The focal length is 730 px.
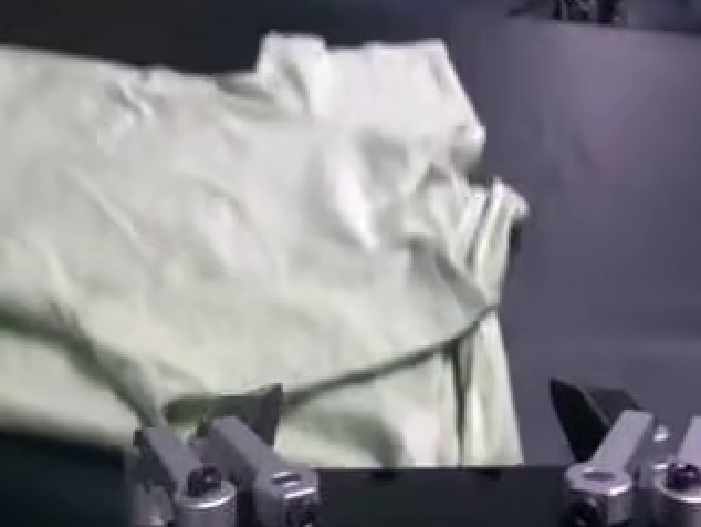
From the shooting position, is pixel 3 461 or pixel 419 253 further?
pixel 419 253

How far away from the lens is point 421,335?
34.5 cm

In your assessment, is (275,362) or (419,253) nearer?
(275,362)

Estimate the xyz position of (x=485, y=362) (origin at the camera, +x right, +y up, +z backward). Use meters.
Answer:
(0.064, -0.046, -0.344)

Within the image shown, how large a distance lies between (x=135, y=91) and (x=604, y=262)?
1.124ft

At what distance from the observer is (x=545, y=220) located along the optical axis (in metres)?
0.446

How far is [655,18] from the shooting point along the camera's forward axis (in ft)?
9.185

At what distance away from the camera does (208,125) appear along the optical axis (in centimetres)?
49.2

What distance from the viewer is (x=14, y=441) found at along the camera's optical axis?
32.0cm

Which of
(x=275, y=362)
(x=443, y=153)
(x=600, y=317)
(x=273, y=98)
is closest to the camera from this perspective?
(x=275, y=362)

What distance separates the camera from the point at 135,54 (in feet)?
2.043

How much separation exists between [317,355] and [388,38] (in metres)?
0.398

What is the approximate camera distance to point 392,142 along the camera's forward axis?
46.1 cm

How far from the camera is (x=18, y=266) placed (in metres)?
0.373

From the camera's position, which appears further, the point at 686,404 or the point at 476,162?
the point at 476,162

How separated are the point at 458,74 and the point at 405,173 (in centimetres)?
20.2

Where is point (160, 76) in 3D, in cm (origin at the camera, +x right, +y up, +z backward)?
(-14.2, 14.0, -54.6)

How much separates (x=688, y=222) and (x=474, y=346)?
0.626ft

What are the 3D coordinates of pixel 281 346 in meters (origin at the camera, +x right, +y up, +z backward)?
(-0.031, -0.038, -0.341)

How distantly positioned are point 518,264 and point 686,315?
0.094 meters

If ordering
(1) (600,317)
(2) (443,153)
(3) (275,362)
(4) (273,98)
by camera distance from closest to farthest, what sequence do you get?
(3) (275,362) < (1) (600,317) < (2) (443,153) < (4) (273,98)

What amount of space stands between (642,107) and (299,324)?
361 mm

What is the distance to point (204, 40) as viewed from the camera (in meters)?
0.645
